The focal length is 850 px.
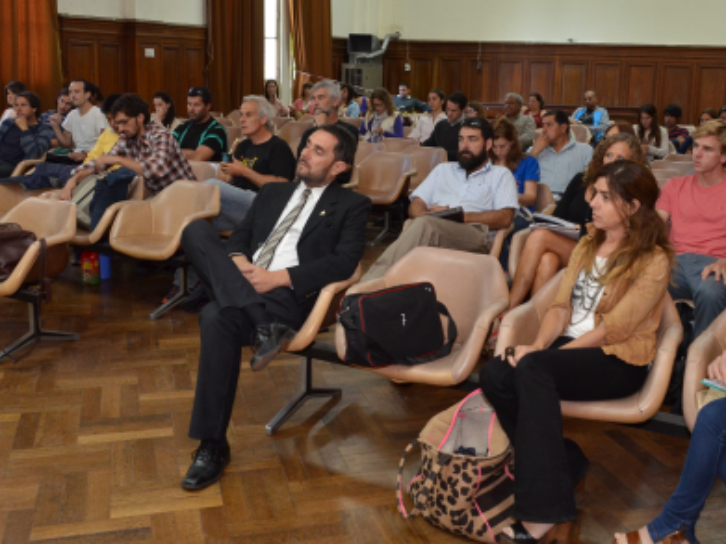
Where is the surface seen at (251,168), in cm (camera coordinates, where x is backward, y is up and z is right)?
(-534, 64, -69)

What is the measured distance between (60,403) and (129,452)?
617mm

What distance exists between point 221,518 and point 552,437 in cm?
106

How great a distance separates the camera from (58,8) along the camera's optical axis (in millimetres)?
10600

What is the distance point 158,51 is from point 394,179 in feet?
20.6

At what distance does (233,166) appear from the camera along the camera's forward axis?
5.17 metres

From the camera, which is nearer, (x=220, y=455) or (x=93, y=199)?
(x=220, y=455)

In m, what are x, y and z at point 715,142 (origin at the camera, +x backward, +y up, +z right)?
(-3.53, 0.55, 1.49)

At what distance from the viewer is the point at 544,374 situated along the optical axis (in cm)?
245

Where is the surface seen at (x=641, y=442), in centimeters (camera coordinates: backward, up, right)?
(-320, -65, 106)

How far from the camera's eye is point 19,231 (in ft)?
13.7

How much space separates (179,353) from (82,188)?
1.55m

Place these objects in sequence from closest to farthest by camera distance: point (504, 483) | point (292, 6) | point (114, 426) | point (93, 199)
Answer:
point (504, 483), point (114, 426), point (93, 199), point (292, 6)

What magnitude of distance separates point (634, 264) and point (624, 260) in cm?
3

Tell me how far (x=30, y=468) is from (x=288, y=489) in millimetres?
902

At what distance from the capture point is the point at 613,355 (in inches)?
102

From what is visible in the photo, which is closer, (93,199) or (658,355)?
(658,355)

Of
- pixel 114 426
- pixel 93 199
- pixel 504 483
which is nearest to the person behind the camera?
pixel 504 483

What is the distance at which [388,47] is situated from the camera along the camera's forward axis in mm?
16466

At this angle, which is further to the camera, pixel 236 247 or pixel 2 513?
pixel 236 247

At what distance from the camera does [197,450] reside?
9.73 ft

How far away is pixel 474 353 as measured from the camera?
283cm

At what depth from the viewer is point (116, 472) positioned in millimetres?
2972
